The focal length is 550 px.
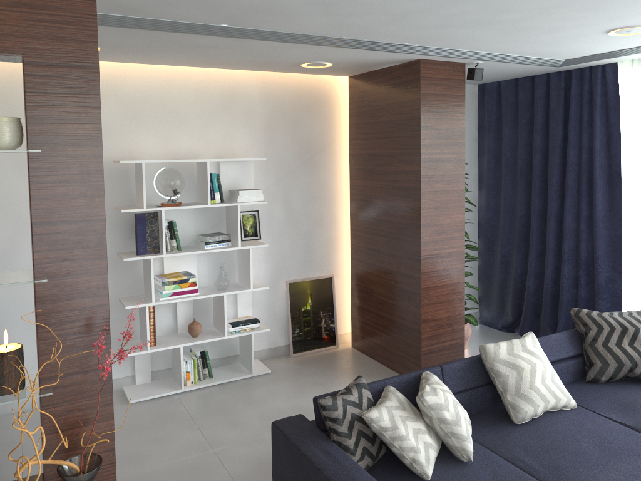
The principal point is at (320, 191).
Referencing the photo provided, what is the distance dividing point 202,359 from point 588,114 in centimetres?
386

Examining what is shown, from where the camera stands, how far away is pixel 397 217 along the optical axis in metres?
4.54

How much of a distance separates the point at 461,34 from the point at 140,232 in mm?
2676

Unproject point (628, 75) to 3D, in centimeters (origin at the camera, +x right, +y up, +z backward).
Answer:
(254, 95, -456)

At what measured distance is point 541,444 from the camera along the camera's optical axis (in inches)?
113

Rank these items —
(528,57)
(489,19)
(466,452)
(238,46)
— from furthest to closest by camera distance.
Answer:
(528,57) → (238,46) → (489,19) → (466,452)

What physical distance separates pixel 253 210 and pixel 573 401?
2833mm

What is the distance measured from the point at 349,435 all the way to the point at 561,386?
4.80ft

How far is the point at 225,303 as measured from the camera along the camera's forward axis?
4.45 meters

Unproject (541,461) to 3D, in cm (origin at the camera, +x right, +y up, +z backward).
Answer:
(109, -134, -274)

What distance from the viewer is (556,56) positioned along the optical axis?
4189 mm

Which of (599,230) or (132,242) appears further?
(599,230)

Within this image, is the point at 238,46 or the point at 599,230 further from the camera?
the point at 599,230

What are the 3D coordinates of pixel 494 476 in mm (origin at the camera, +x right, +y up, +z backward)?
(826, -1350, -2620)

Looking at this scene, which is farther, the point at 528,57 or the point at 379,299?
the point at 379,299

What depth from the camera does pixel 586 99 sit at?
4.78 meters

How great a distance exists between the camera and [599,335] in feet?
12.1

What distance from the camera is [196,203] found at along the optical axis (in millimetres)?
4501

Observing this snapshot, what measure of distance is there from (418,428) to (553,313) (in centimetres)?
303

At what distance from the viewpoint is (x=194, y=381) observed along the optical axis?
4.41 m

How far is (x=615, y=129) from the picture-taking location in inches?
180

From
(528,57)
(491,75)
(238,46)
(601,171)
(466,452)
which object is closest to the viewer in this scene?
(466,452)

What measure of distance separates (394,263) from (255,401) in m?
1.54
